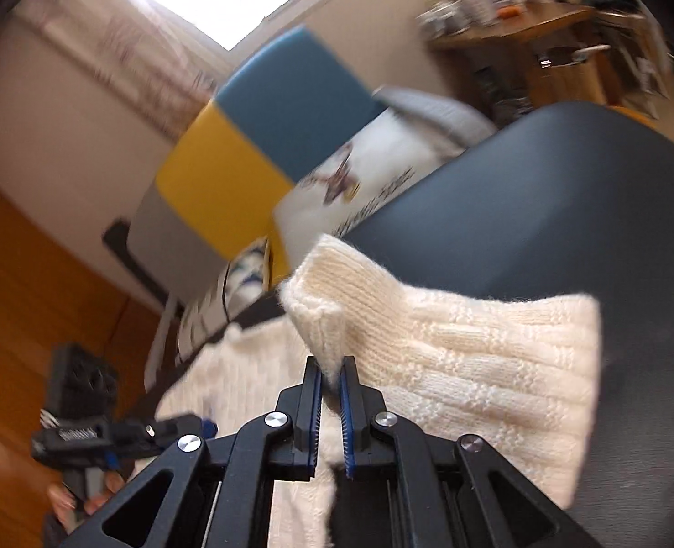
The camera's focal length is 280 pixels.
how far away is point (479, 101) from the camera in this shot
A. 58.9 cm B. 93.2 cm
B. 93.2 cm
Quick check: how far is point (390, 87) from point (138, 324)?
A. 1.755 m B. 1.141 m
A. 1.755 m
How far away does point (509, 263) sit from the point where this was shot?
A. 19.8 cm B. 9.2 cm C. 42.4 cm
A. 19.8 cm
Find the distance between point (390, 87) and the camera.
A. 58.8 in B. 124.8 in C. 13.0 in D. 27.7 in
D. 27.7 in
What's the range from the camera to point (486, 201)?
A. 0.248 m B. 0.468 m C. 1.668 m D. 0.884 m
A. 0.248 m
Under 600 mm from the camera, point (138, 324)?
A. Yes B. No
B. No
